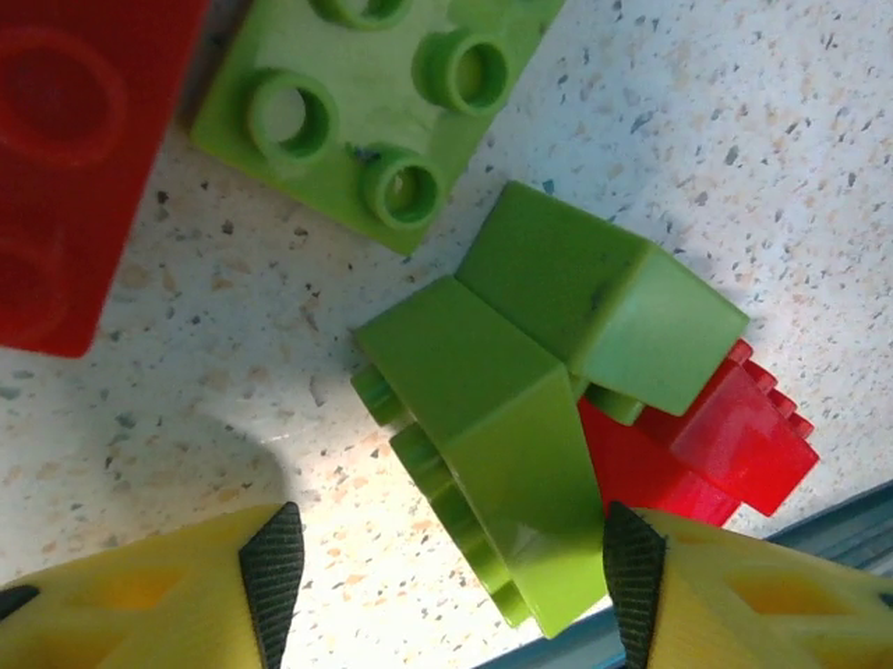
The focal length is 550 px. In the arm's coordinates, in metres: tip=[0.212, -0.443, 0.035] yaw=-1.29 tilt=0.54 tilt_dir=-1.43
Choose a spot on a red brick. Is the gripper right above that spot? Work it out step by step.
Red brick: at (726, 446)
Where the gripper would land: (453, 533)
Error right in the image: about 0.052 m
Error up in the image: about 0.007 m
Image right, in the arm's axes = (cos(yaw), sin(yaw)) = (cos(-1.29), sin(-1.29)) = (0.277, -0.961)
Image up, in the arm's axes = (-sin(yaw), cos(yaw)) = (0.961, 0.277)
Move = error right * image right + error up * image up = 0.052 * (0.277, -0.961) + 0.007 * (0.961, 0.277) = (0.021, -0.048) m
Goal = tip + move = (0.212, -0.443) + (0.021, -0.048) = (0.233, -0.491) m
Distance to move = sqrt(0.021^2 + (-0.048)^2) = 0.052 m
Lined up (within 0.02 m)? 0.052 >= 0.02, so no
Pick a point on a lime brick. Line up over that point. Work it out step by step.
Lime brick: at (489, 446)
Where the gripper would land: (453, 533)
Error right in the image: about -0.001 m
Error up in the image: about 0.029 m
Image right, in the arm's axes = (cos(yaw), sin(yaw)) = (cos(-1.29), sin(-1.29)) = (0.277, -0.961)
Image up, in the arm's axes = (-sin(yaw), cos(yaw)) = (0.961, 0.277)
Move = error right * image right + error up * image up = -0.001 * (0.277, -0.961) + 0.029 * (0.961, 0.277) = (0.028, 0.009) m
Goal = tip + move = (0.212, -0.443) + (0.028, 0.009) = (0.240, -0.434) m
Distance to move = sqrt(0.028^2 + 0.009^2) = 0.029 m
Lined up to begin with (within 0.02 m)? 0.029 >= 0.02, so no
